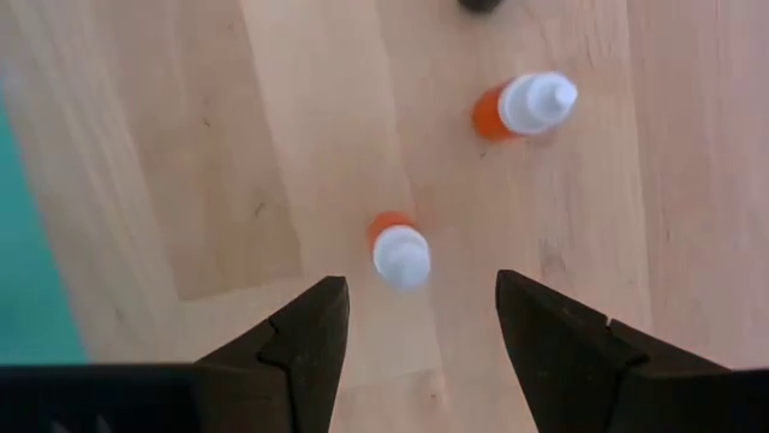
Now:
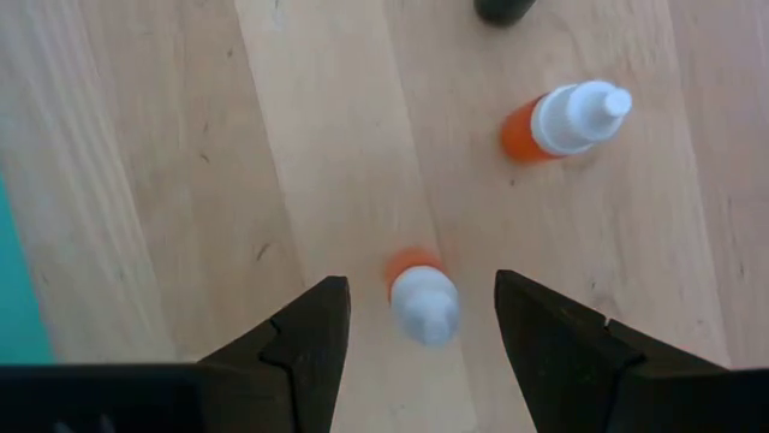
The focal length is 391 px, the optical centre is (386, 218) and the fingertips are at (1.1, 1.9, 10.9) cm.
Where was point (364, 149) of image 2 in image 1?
[352, 122]
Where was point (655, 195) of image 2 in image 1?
[601, 171]
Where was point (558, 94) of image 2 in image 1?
[521, 82]
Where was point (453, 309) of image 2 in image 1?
[426, 261]
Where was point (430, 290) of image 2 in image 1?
[407, 246]
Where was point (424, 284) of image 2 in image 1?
[402, 241]
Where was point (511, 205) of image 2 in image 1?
[480, 174]
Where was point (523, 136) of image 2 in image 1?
[491, 116]
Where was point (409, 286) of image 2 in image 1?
[389, 243]
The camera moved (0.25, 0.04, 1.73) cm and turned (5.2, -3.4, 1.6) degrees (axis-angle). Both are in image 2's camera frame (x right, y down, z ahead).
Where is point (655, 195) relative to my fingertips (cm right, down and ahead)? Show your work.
Same point in image 1: (601, 171)
Lens distortion: small
Without the rotation = (601, 171) rotated by (-5.2, 3.4, -1.6) degrees = (630, 199)
Disparity in x = 630 - 655 = -25 px
Pixels from centre = 630 - 386 = 244 px
Depth = (focal length · move right - pixels from centre · move ahead) / disparity = (391 · 0.25 - 244 · 1.73) / (-25) = (97.75 - 422.12) / (-25) = -324.37 / (-25) = 13.0 cm
Right of the camera = (x - centre x) · depth / focal length = (655 - 386) · 13.0 / 391 = 8.9 cm
Down from the camera = (y - centre y) · depth / focal length = (195 - 218) · 13.0 / 391 = -0.8 cm
Offset = (right, down, depth) - fingertips = (8.9, -0.8, 13.0) - (1.1, 1.9, 10.9) = (7.8, -2.7, 2.1) cm
Between the fingers? no
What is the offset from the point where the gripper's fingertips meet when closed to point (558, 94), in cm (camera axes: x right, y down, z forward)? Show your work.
Same point in image 1: (521, 82)
Lens distortion: small
Without the rotation = (521, 82) rotated by (-5.2, 3.4, -1.6) degrees = (540, 114)
Disparity in y = 114 - 94 = 20 px
Pixels from centre = 114 - 218 = -104 px
Depth = (focal length · move down - pixels from centre · move ahead) / disparity = (391 · 0.04 - (-104) · 1.73) / 20 = (15.64 - (-179.92)) / 20 = 195.56 / 20 = 9.8 cm
Right of the camera = (x - centre x) · depth / focal length = (558 - 386) · 9.8 / 391 = 4.3 cm
Down from the camera = (y - centre y) · depth / focal length = (94 - 218) · 9.8 / 391 = -3.1 cm
Offset = (right, down, depth) - fingertips = (4.3, -3.1, 9.8) - (1.1, 1.9, 10.9) = (3.2, -5.0, -1.1) cm
Between the fingers? no
